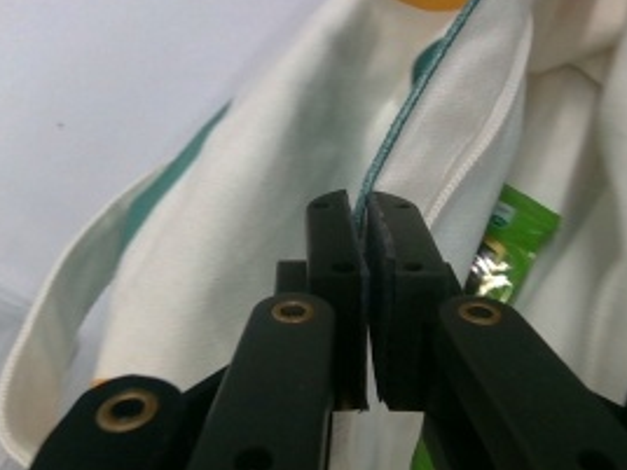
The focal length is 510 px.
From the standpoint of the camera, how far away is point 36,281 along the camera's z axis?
0.769 feet

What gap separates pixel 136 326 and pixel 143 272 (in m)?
0.018

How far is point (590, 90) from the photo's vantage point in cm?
24.4

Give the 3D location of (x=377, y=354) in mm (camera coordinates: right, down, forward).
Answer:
(12, 21, 90)

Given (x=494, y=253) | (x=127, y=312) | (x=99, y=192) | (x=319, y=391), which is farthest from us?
(x=99, y=192)

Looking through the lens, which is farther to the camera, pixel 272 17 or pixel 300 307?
pixel 272 17

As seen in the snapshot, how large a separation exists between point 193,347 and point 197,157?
67 millimetres

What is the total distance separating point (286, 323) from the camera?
74 mm

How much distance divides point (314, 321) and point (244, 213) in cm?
9.5

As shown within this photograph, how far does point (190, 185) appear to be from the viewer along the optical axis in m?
0.170

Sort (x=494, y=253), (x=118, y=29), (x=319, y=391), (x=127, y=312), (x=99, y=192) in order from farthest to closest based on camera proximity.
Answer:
(x=118, y=29)
(x=99, y=192)
(x=494, y=253)
(x=127, y=312)
(x=319, y=391)

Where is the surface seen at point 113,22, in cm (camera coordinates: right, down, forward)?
(-11.0, -11.7, 28.3)

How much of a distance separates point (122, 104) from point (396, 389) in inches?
9.14

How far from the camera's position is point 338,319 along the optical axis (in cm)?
8.6

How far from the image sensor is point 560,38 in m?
0.222

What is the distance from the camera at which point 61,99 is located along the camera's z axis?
267 mm

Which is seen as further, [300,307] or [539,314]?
[539,314]

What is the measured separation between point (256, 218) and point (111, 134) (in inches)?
5.23

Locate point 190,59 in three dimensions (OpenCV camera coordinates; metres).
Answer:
(-0.065, -0.094, 0.274)

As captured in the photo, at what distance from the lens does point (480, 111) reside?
0.446 feet

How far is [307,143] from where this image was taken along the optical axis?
188 millimetres

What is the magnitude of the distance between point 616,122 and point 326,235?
0.525 feet

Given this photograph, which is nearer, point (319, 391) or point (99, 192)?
point (319, 391)
